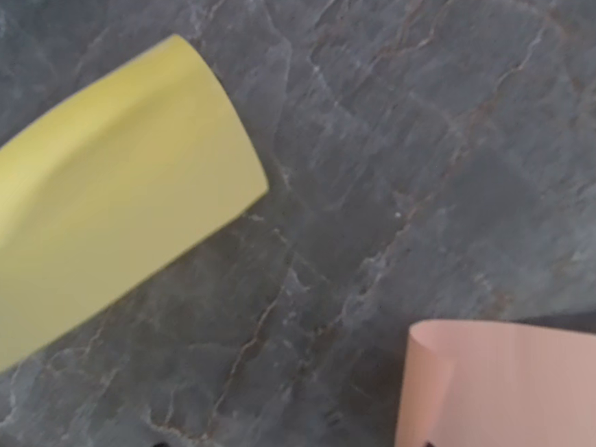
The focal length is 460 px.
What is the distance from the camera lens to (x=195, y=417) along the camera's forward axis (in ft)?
0.360

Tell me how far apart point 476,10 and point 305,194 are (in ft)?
0.166

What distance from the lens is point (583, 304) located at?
97mm

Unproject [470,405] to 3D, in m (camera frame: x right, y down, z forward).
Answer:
(0.036, 0.036, 0.099)

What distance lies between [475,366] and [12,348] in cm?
11.1

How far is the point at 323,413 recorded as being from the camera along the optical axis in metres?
0.106

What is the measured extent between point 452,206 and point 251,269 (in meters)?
0.046

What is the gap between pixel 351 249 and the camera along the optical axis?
0.337 feet

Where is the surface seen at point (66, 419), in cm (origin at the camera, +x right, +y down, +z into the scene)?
(-5.8, 4.6, 11.5)

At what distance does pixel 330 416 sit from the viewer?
105 millimetres

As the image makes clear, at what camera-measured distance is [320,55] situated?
0.101m

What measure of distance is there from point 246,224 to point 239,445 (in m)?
0.048

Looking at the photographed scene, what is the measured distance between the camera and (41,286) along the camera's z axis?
11.3 cm

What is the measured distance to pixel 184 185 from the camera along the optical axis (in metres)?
0.106

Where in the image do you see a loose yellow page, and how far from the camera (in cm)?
(89, 210), 11.0 cm
